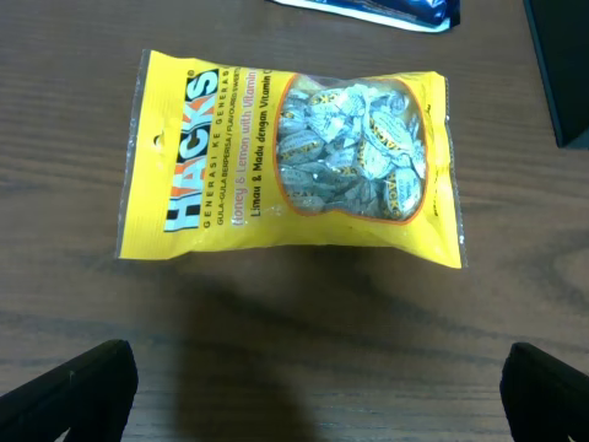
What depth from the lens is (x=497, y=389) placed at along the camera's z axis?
186 mm

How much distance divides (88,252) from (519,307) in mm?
222

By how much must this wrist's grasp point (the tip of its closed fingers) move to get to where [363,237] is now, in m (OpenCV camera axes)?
(0.029, -0.026, 0.093)

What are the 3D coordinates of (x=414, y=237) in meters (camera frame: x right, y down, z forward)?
(0.057, 0.008, 0.187)

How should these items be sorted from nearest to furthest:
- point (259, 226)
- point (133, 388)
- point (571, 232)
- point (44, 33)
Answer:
point (133, 388)
point (259, 226)
point (571, 232)
point (44, 33)

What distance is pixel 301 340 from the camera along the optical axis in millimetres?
192

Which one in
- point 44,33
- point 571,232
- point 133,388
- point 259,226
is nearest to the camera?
point 133,388

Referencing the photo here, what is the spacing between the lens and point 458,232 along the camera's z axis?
213 mm

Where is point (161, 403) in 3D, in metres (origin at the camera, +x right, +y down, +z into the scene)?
(-0.059, 0.082, 0.181)

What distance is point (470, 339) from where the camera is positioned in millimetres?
194

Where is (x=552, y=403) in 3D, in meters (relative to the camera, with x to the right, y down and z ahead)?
(0.050, 0.035, 0.073)

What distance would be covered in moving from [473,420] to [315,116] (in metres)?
0.163

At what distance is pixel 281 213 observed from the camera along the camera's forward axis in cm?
18.0

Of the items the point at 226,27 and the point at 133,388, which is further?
the point at 226,27

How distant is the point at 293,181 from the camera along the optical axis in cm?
18.5

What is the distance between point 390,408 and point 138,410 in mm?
114

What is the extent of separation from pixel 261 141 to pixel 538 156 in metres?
0.169

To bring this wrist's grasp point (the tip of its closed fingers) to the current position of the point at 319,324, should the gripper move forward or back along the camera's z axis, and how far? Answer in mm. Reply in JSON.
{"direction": "forward", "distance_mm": 100}

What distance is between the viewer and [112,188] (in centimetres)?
21.5

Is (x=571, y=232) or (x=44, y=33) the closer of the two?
(x=571, y=232)

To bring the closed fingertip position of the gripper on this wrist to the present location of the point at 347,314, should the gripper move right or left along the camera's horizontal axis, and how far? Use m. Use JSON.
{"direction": "right", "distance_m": 0.022}

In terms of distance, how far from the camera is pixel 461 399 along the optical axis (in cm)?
18.5

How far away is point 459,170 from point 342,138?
82 millimetres

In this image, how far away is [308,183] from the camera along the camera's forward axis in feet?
0.609

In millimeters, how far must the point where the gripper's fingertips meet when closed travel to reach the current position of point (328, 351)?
100

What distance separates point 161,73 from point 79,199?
79 mm

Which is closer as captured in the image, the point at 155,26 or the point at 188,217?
the point at 188,217
